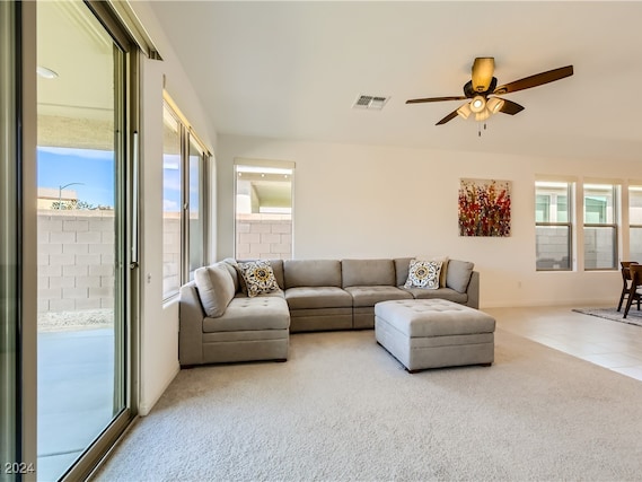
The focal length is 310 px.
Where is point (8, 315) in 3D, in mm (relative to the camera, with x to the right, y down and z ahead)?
(-1004, 240, 1041)

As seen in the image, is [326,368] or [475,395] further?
[326,368]

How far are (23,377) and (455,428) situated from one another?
6.53 ft

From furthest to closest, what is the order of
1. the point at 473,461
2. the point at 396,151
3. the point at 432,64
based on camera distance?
1. the point at 396,151
2. the point at 432,64
3. the point at 473,461

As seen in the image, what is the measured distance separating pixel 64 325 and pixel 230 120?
3.08 meters

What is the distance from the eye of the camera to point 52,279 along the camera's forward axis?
1406 mm

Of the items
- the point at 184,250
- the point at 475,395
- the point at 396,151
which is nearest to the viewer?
the point at 475,395

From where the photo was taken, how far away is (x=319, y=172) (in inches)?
187

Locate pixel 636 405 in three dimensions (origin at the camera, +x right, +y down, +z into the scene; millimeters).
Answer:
(2082, 1084, 1976)

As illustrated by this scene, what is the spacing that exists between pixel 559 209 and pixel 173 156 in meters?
6.16

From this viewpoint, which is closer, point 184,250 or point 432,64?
point 432,64

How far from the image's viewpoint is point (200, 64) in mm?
2630

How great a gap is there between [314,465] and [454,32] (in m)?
2.76

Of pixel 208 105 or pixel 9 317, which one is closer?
pixel 9 317

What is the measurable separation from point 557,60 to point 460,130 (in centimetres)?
169

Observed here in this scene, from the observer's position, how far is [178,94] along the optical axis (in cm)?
263

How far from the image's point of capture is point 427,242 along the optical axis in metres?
4.99

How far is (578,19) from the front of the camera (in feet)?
6.46

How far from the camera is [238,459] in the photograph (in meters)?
1.54

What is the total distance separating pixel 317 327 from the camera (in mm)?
3720

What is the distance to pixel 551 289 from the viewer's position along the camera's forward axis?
207 inches

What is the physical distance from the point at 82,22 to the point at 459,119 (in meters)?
3.60

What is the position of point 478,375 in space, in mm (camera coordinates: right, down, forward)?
(1285, 1089, 2482)
